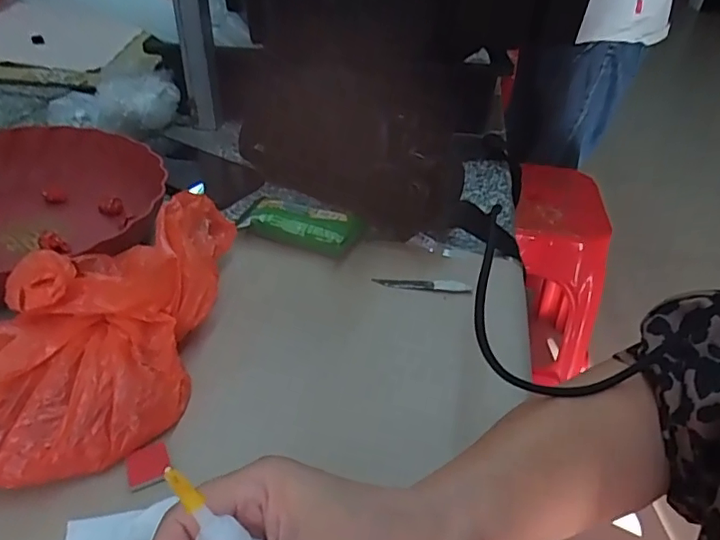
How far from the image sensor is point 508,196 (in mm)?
599

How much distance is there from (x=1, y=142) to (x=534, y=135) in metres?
1.06

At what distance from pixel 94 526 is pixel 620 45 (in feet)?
4.09

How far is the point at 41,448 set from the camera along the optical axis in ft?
0.94

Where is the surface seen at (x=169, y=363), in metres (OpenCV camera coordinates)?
(-0.120, 0.060, 0.343)

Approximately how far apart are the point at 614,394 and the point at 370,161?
0.35 meters

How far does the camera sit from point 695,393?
27.1cm

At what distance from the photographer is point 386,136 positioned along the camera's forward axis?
54.1cm

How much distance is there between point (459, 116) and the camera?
31.24 inches

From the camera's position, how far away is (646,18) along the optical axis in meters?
1.12

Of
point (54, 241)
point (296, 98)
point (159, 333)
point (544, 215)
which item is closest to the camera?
point (159, 333)

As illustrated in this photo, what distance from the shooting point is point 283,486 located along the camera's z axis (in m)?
0.21

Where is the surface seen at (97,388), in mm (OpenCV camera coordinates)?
(-152, 69, 315)

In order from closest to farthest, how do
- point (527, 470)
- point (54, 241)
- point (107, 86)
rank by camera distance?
point (527, 470) < point (54, 241) < point (107, 86)

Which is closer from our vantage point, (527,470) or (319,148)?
(527,470)

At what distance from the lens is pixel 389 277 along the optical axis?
459 mm

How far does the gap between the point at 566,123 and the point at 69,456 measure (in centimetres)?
122.9

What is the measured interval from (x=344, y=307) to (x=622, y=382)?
0.704 ft

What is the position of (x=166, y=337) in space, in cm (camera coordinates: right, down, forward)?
(-12.4, 4.4, 35.3)

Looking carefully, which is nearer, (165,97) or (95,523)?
(95,523)

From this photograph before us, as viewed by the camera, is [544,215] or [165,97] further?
[544,215]

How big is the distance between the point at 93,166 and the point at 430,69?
0.42 m

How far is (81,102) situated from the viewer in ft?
2.18
